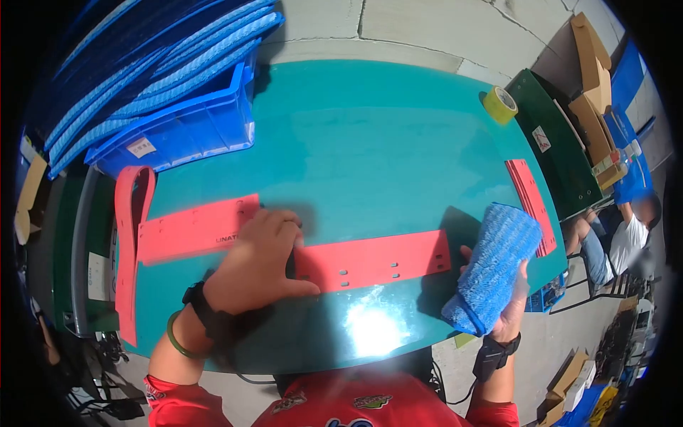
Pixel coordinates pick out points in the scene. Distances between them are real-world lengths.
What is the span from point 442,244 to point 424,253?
0.116ft

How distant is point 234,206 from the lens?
10.40 inches

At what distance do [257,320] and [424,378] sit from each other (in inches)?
15.76

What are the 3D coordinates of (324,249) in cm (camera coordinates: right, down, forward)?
(-3.0, 4.4, 28.0)

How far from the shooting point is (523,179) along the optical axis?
360mm

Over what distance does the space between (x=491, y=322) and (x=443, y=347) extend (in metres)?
0.994

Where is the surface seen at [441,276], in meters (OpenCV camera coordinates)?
(0.140, 0.089, 0.294)

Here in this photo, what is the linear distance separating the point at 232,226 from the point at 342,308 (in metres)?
0.179

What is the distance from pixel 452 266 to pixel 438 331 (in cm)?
10.2

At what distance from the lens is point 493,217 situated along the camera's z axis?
0.229m

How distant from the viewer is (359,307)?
270 mm

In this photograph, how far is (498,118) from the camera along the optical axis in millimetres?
447

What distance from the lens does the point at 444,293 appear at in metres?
0.287

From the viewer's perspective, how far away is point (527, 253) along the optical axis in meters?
0.194

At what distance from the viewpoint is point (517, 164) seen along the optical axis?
0.371m

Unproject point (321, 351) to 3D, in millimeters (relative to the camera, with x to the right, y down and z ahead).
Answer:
(-34, 179, 248)

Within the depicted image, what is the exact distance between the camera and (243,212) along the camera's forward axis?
0.873 ft

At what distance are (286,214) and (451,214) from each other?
25.2 cm
